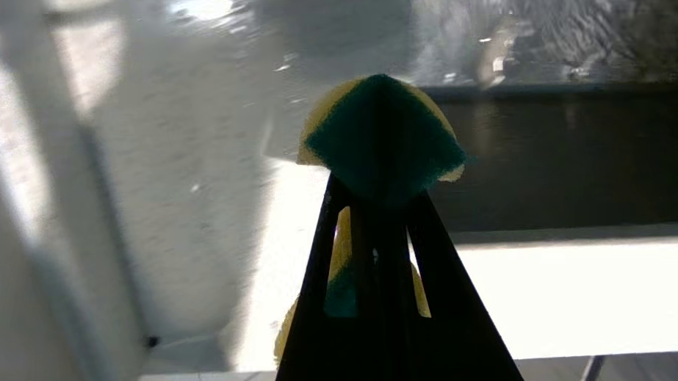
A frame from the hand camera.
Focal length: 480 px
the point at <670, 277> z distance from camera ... 29.9 centimeters.
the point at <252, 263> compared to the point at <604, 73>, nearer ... The point at <252, 263>.
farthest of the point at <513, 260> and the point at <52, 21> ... The point at <513, 260>.
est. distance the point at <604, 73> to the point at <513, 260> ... 26.8 centimeters.
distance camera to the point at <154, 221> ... 25.4 centimeters.
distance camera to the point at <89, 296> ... 22.6 centimeters.
